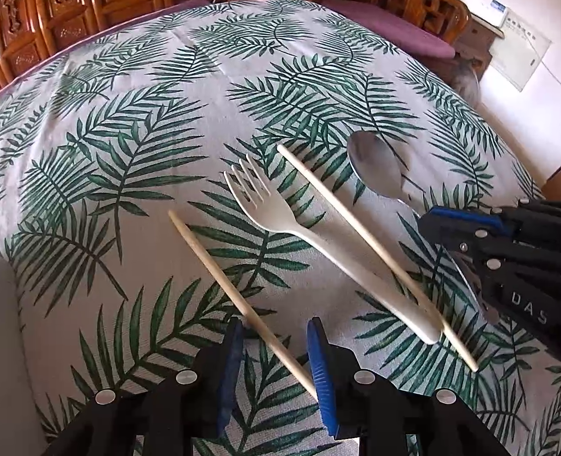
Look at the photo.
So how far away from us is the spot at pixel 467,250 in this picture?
4.8 inches
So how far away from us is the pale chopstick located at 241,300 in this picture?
5.1 inches
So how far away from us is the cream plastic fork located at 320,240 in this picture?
5.9 inches
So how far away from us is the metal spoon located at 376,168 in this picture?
6.9 inches
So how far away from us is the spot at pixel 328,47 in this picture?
11.7 inches
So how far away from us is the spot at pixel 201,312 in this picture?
5.0 inches
